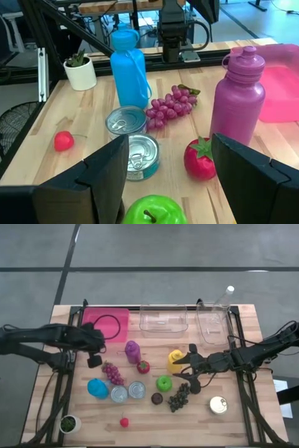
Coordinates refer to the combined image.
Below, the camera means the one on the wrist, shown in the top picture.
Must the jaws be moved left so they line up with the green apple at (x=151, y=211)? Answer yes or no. Yes.
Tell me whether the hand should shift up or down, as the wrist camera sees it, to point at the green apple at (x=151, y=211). Down.
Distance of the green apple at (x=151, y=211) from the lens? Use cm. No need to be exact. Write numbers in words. Twenty-four centimetres.
